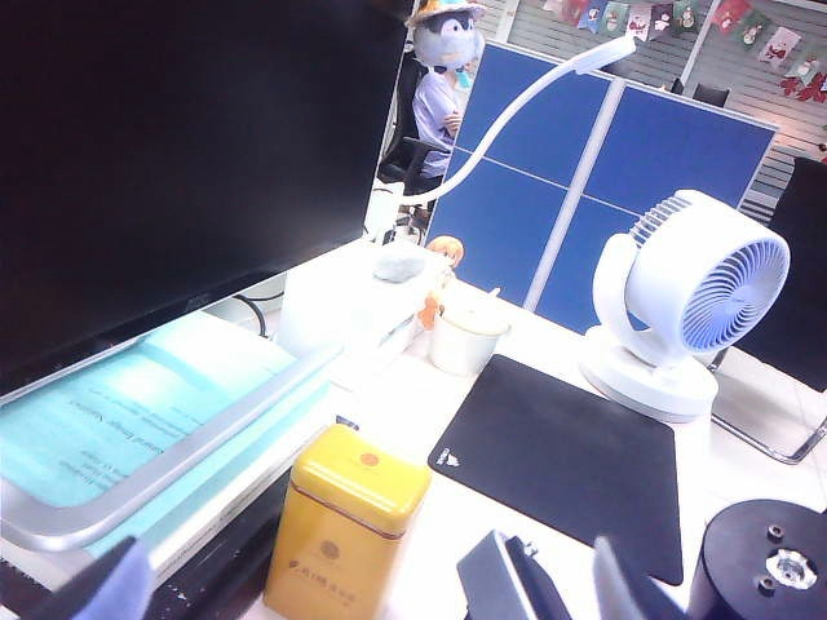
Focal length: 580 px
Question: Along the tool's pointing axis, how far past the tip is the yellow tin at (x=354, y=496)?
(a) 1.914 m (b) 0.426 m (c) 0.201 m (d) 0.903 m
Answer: (c)

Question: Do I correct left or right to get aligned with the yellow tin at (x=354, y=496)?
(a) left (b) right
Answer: (a)

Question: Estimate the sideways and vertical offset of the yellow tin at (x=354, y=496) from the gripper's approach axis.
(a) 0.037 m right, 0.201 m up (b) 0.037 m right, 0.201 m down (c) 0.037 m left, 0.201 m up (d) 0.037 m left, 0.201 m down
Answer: (d)

